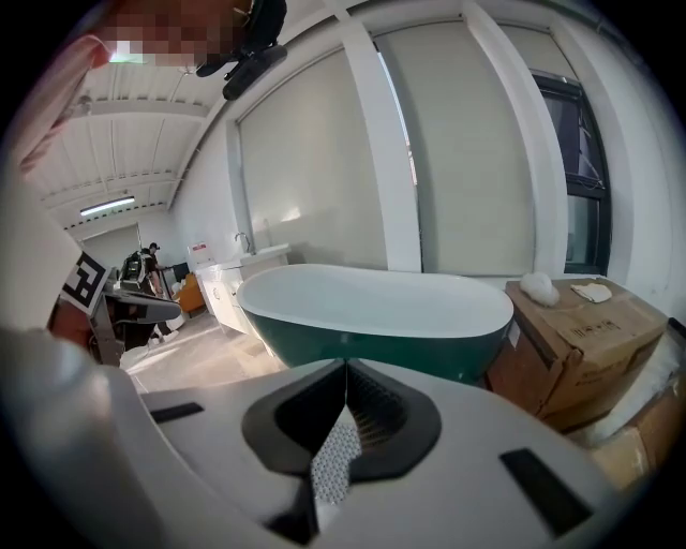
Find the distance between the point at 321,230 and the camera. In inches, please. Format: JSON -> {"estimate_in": 51.7}
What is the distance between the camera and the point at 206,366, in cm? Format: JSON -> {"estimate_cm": 108.6}
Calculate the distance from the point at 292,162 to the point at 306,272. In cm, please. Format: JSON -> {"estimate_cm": 100.9}
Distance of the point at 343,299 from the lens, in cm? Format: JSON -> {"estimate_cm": 105.4}
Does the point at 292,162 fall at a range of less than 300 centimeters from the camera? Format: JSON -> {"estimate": true}
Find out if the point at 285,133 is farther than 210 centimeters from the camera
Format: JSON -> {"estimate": false}
